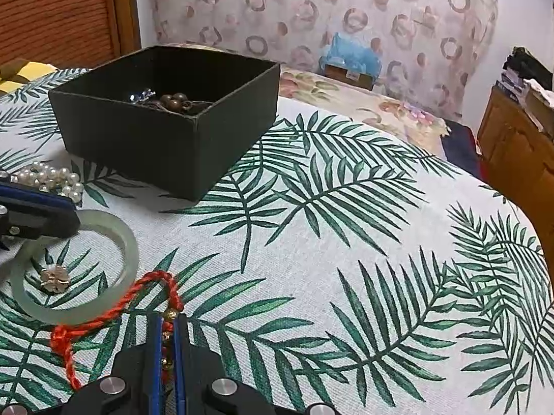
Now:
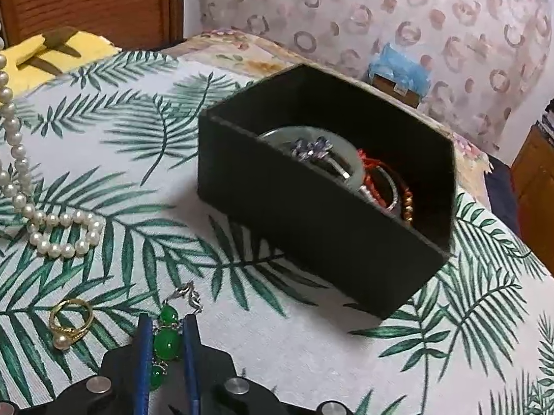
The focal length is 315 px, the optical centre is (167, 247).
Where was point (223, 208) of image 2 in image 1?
[82, 154]
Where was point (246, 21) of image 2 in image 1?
[199, 34]
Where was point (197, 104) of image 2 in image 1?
hidden
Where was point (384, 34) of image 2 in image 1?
[331, 25]
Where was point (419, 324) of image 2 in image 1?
[244, 204]
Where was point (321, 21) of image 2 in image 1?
[269, 23]
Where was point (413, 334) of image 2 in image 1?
[234, 211]
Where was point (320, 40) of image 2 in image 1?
[270, 41]
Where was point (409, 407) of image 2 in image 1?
[223, 263]
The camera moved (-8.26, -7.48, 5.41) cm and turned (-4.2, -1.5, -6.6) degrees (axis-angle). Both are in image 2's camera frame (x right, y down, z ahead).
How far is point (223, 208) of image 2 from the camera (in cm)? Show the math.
Same point in image 1: (82, 154)
Lens distortion: too large to triangulate
Estimated depth ≈ 17.0 cm
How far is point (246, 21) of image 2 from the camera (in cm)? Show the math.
Same point in image 1: (199, 34)
Lens distortion: too large to triangulate
Estimated depth ≈ 162.1 cm
